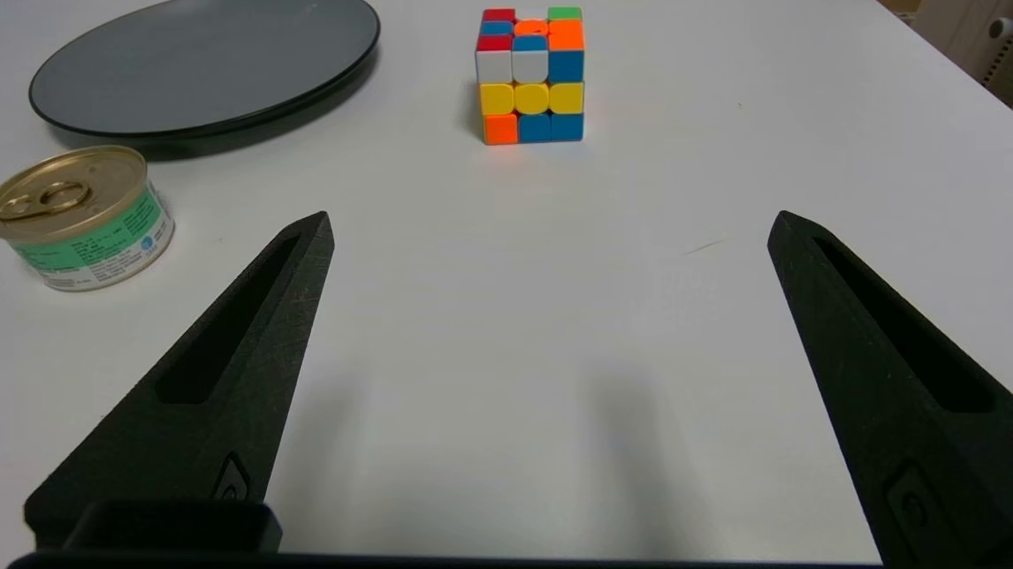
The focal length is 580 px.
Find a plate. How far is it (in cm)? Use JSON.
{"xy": [217, 59], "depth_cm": 44.1}
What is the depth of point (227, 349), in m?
0.10
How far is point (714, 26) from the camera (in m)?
0.46
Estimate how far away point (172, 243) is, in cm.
30.3
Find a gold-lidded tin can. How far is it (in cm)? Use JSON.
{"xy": [76, 212], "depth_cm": 26.1}
